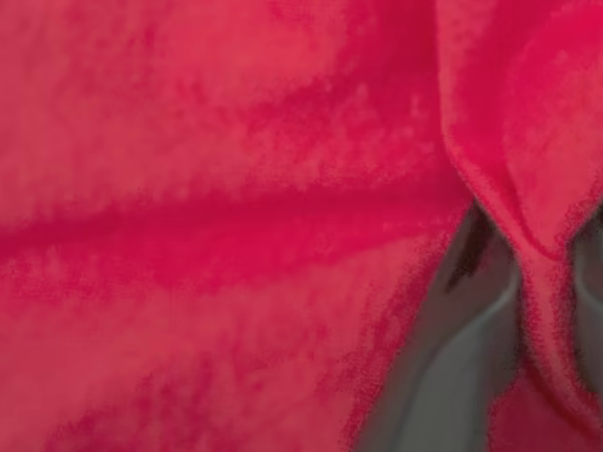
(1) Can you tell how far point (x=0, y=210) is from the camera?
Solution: Estimated at 130 millimeters.
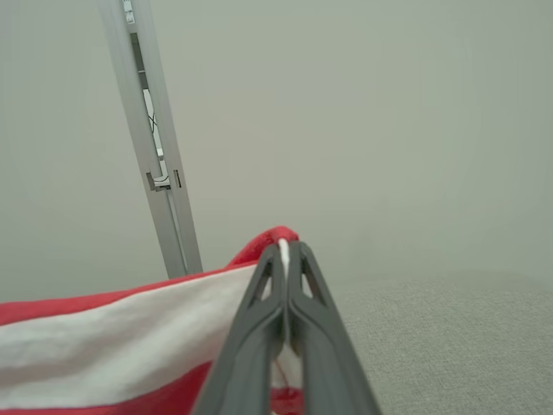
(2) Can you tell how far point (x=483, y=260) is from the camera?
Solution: Estimated at 770 millimeters.
